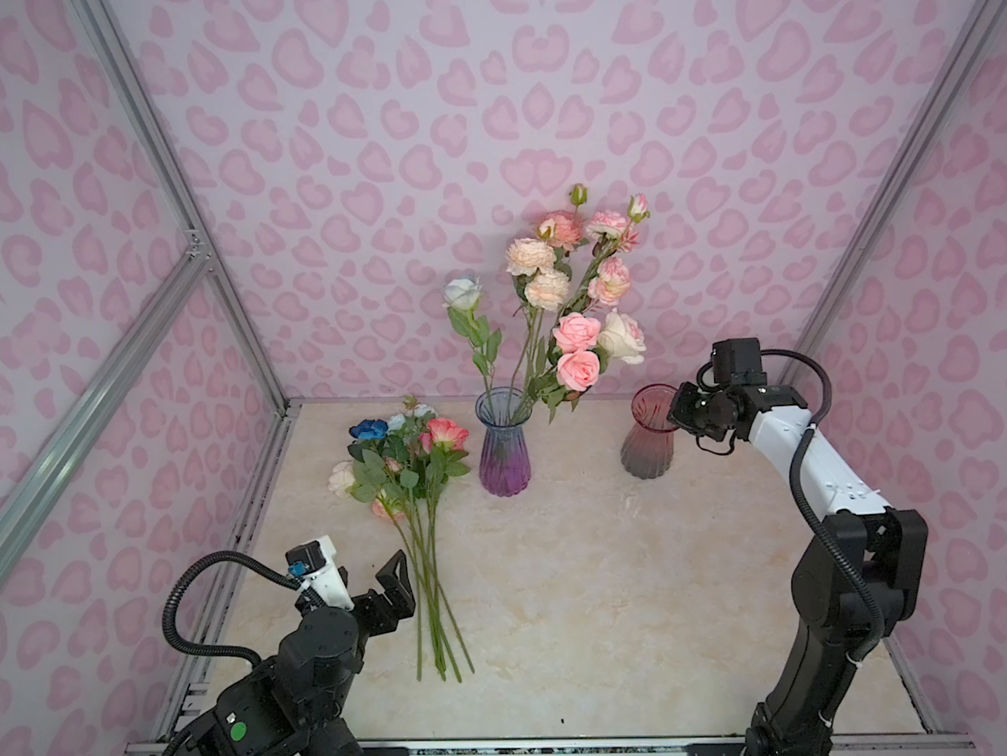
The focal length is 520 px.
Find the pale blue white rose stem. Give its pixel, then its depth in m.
(462, 297), 0.849 m
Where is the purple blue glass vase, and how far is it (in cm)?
(505, 410), 96.1 cm
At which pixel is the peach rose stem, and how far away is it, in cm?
(532, 266), 78.6 cm
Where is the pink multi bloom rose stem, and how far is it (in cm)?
(607, 280), 76.7 cm
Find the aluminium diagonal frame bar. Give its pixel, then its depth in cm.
(106, 380), 71.6 cm
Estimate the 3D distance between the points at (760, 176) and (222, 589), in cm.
121.0
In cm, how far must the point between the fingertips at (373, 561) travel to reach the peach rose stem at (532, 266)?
48.5
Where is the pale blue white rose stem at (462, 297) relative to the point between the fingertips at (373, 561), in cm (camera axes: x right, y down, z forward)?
11.0, -39.7, 13.8
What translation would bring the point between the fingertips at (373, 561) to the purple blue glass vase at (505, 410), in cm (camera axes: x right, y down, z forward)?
18.1, -22.0, 25.0
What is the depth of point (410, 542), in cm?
96.8
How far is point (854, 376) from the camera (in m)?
1.024
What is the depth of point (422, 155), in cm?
86.9
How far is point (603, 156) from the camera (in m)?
0.873
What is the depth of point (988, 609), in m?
0.754
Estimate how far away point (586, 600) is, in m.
0.921
